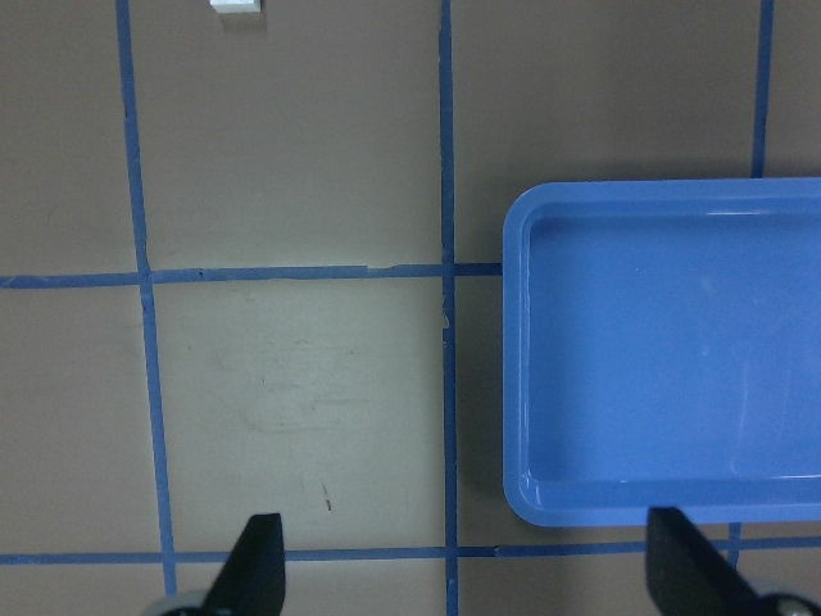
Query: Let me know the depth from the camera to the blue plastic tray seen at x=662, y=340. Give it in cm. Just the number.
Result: 43.2
